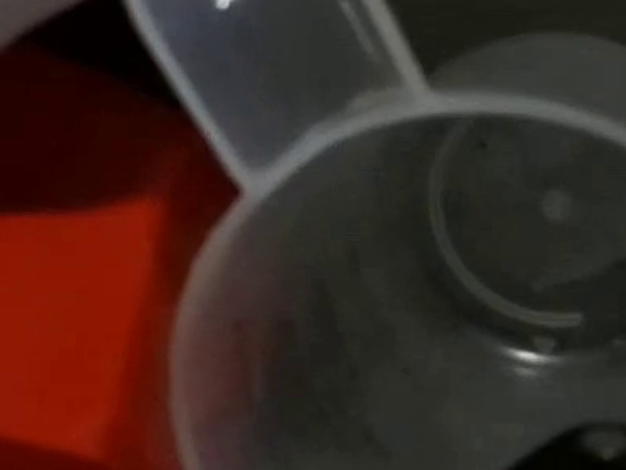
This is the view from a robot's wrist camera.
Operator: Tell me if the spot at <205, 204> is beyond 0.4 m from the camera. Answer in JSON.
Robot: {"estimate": false}
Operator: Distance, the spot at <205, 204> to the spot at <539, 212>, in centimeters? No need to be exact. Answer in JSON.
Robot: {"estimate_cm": 7}
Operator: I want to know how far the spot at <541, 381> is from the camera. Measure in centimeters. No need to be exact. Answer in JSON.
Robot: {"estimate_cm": 22}
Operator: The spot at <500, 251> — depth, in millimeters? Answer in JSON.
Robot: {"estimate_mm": 224}
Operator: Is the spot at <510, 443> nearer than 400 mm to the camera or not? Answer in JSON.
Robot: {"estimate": true}
